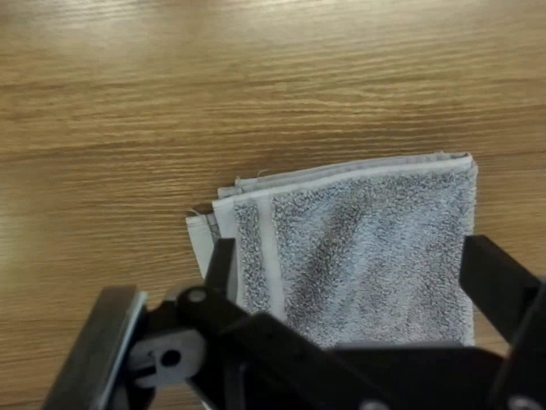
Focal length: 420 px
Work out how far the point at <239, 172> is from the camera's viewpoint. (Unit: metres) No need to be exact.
Its depth is about 0.29m.
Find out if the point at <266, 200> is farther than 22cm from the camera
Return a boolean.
True
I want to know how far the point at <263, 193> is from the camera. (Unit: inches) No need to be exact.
That's 11in.
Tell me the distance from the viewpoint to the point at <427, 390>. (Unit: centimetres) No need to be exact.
Maybe 8cm.
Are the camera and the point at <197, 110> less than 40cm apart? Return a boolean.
True
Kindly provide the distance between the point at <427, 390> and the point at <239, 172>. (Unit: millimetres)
224mm
